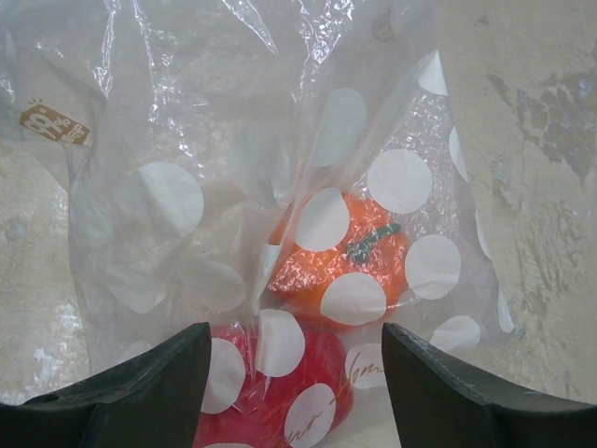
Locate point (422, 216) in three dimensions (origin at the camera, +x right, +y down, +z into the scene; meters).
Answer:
(0.056, -0.004, 0.182)

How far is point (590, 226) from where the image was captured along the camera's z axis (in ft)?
1.046

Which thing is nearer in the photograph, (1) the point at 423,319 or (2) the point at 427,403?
(2) the point at 427,403

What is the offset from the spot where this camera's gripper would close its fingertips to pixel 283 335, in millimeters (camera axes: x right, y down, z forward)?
(-5, 7, 16)

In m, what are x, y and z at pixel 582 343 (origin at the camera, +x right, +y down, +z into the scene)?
(0.207, 0.088, 0.290)

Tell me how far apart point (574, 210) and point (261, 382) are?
294mm

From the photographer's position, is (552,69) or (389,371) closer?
(389,371)

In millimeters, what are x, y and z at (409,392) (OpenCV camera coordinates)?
(29, 45, 106)

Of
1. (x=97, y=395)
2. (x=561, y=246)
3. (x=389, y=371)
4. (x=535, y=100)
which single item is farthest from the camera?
(x=535, y=100)

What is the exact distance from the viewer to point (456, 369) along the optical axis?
0.315 ft

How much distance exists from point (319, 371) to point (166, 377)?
8.8 centimetres

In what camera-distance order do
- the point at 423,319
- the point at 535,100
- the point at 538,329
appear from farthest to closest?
1. the point at 535,100
2. the point at 538,329
3. the point at 423,319

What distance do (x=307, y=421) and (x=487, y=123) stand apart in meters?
0.270

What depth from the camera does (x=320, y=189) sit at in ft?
0.565

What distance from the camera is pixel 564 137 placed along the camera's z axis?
338 millimetres

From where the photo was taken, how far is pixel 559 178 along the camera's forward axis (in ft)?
1.065

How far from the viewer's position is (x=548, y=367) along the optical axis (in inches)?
10.99

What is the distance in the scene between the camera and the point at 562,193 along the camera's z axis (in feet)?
1.056

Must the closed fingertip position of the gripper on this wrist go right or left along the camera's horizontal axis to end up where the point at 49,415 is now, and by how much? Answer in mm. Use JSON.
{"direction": "left", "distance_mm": 31}

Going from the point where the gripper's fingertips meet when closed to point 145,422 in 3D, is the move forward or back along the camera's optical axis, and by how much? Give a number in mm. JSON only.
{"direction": "back", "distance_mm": 63}

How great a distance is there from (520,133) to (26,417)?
36.6 centimetres

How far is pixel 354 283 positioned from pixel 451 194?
63mm

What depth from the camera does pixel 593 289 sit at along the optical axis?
304 mm

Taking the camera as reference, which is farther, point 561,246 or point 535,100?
point 535,100

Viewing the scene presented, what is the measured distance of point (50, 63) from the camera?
0.150 meters

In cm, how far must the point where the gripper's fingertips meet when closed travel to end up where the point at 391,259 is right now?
5.6

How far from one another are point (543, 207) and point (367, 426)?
0.702ft
